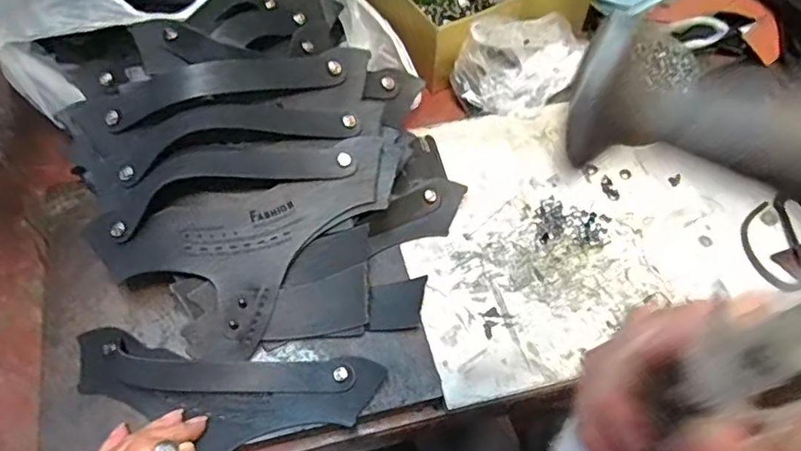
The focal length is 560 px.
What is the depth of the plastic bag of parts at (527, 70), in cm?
57.9
